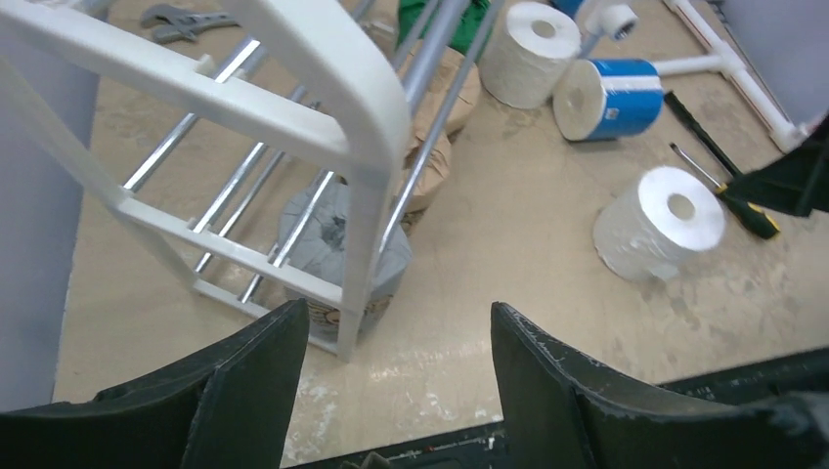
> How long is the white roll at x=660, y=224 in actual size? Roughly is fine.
Approximately 15 centimetres.
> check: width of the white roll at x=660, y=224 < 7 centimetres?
No.
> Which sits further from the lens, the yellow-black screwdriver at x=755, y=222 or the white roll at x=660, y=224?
Probably the yellow-black screwdriver.
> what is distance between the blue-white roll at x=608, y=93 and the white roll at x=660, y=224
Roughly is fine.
It's about 19 centimetres.
